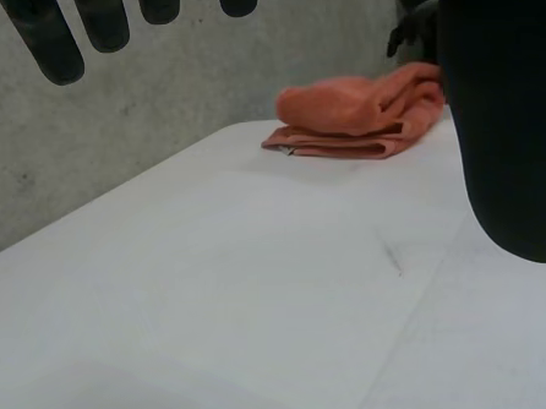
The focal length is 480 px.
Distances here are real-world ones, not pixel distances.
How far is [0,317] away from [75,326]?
0.104m

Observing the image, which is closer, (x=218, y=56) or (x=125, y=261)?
(x=125, y=261)

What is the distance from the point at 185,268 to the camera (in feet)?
1.492

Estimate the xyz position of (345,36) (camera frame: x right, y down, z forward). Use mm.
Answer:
(206, -479, 1356)

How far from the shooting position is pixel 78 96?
2.304 feet

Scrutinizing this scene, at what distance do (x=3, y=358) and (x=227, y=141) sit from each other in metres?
0.536

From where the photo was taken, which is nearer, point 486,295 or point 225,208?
point 486,295

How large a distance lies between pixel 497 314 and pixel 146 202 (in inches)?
18.62

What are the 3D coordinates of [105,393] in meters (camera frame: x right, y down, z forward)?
(-0.112, 0.127, 0.320)

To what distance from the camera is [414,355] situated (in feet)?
0.958

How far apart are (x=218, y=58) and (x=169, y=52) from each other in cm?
12.8

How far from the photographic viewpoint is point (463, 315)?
12.38 inches

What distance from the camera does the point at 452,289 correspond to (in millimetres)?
339

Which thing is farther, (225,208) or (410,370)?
(225,208)

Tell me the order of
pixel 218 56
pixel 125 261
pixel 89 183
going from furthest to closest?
pixel 218 56, pixel 89 183, pixel 125 261

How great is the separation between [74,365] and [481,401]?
0.903ft

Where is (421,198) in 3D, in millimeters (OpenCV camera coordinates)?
(143, -6, 471)

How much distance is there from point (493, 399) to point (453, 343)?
0.149 feet

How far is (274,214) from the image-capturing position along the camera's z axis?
1.696ft

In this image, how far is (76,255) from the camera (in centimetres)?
54.7

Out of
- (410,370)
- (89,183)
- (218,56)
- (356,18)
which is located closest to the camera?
(410,370)

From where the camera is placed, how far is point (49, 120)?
667mm

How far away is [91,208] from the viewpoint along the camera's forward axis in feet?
2.285
